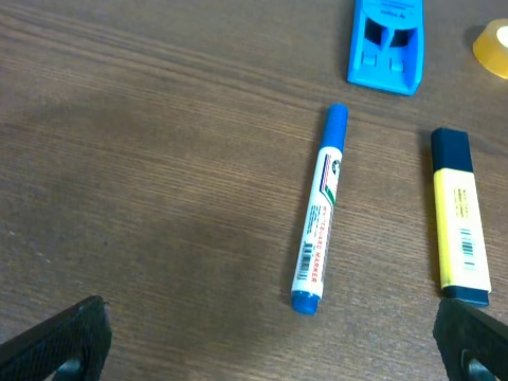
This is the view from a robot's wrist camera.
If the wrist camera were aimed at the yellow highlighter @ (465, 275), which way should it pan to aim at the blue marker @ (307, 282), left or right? left
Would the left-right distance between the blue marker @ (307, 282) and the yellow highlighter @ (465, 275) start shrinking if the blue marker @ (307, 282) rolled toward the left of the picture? no
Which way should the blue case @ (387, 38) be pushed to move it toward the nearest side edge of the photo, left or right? right
